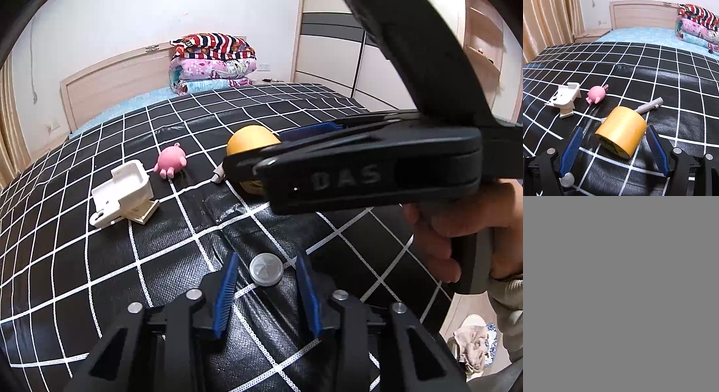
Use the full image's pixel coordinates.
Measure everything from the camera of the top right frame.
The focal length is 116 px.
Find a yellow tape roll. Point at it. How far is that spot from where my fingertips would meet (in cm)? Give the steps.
Where the fingertips would meet: at (617, 131), depth ≈ 12.9 cm
Yellow tape roll: at (621, 131), depth ≈ 10.7 cm
Forward = object depth − fingertip depth = 10.7 − 12.9 = -2.2 cm
Right of the fingertips ≈ 0.4 cm
Down from the fingertips ≈ -0.7 cm
Distance = √(forward² + right² + down²) = √((-2.2)² + 0.4² + (-0.7)²) = 2.3 cm
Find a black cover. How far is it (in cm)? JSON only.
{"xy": [683, 99], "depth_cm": 17.6}
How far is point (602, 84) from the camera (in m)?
0.23
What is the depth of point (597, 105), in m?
0.19
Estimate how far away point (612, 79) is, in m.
0.23
